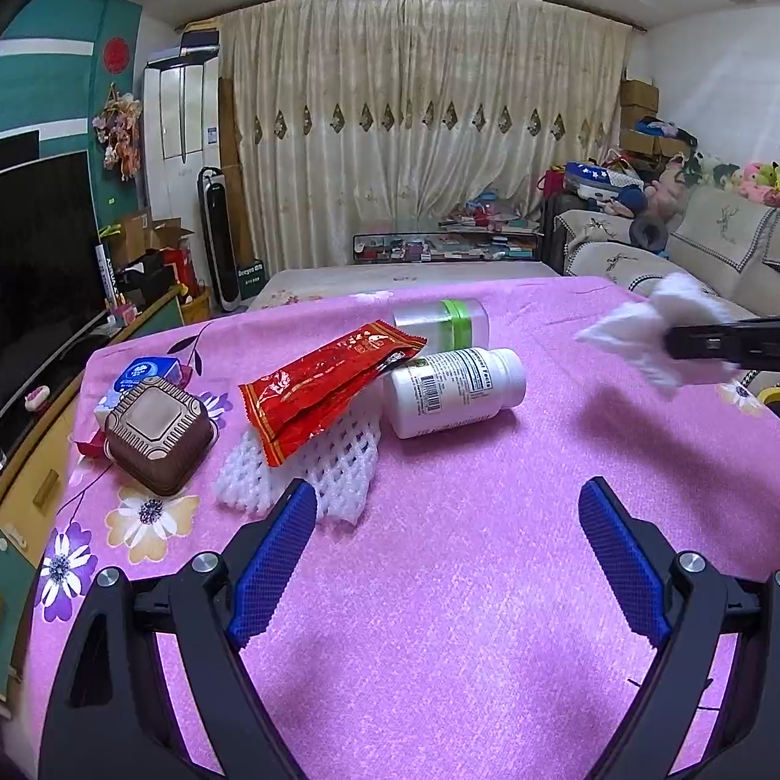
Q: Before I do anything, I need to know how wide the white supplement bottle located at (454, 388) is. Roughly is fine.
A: Around 4 centimetres
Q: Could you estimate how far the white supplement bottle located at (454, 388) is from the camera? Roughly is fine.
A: Around 21 centimetres
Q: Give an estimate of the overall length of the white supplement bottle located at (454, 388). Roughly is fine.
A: Around 9 centimetres
